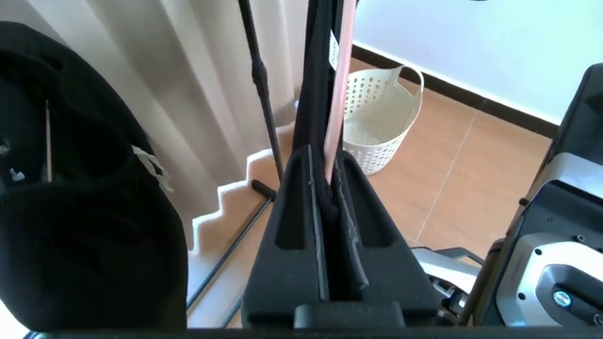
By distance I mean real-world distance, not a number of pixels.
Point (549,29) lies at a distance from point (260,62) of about 1150 mm.
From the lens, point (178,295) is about 501 mm away.
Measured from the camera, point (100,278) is 350 mm away.
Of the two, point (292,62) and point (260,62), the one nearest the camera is point (260,62).
